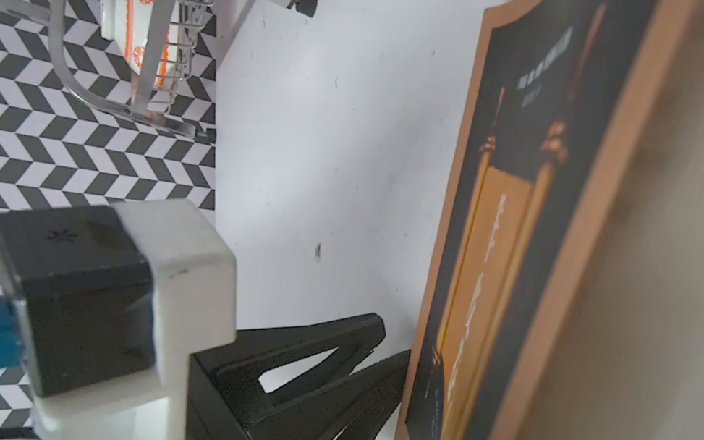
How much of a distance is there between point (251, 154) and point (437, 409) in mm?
351

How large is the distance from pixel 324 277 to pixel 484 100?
160 mm

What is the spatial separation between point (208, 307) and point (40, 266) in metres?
0.036

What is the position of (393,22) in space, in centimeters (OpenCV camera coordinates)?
(2.1, -8.5, 25.2)

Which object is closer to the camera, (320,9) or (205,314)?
(205,314)

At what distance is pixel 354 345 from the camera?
0.217 m

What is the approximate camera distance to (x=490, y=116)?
0.538ft

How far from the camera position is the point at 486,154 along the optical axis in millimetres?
160

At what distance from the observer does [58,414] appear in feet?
0.361

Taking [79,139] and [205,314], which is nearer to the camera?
[205,314]

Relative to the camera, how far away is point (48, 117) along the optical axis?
0.561 metres

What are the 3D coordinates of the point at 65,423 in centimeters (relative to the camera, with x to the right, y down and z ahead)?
(-6.8, 4.6, 11.2)

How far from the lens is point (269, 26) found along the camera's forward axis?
0.433m

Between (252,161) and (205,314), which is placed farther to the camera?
(252,161)

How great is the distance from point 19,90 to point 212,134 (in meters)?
0.191

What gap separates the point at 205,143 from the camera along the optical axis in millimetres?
632

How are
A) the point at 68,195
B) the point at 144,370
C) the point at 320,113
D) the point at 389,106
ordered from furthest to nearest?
the point at 68,195
the point at 320,113
the point at 389,106
the point at 144,370

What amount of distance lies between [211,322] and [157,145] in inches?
20.74

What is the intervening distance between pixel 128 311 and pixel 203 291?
18 mm

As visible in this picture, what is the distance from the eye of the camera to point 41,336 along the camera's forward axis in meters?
0.104

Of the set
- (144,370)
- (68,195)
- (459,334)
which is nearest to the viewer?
(144,370)

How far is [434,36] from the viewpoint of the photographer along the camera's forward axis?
0.715 ft

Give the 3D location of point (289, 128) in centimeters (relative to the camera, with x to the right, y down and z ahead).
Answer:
(-4.5, -5.9, 38.1)
